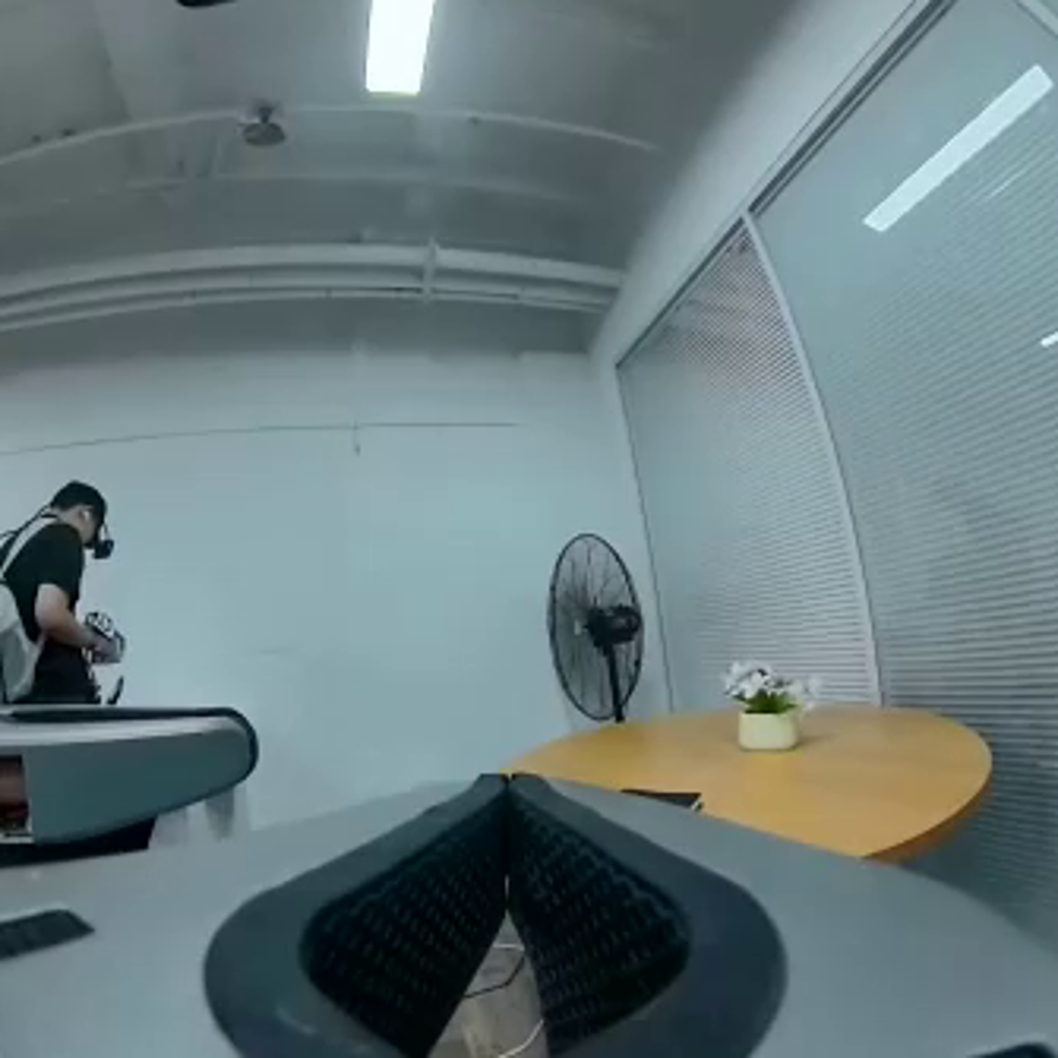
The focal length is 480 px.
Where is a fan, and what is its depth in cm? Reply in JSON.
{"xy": [595, 611], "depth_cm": 199.1}
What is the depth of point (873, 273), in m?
1.021
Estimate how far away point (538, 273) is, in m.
2.192
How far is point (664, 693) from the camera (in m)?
2.171
